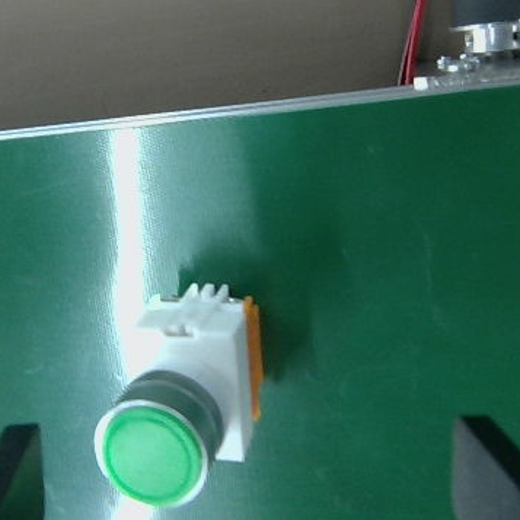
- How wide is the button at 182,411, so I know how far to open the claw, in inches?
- roughly 1.4 inches
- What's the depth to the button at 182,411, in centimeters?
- roughly 17.2 centimeters
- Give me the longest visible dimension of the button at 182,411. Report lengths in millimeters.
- roughly 61 millimeters
